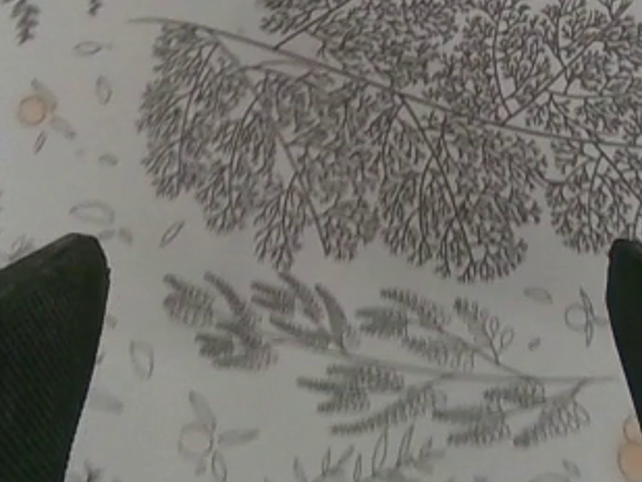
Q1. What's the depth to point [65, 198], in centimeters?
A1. Roughly 21.3 cm

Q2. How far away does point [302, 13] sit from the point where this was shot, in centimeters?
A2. Roughly 21.1 cm

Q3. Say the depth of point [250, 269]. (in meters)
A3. Roughly 0.208 m

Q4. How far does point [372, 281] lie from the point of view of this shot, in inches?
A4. Roughly 8.1 in

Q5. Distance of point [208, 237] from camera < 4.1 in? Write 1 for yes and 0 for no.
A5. 0

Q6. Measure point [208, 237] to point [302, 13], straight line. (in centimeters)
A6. Roughly 6.4 cm

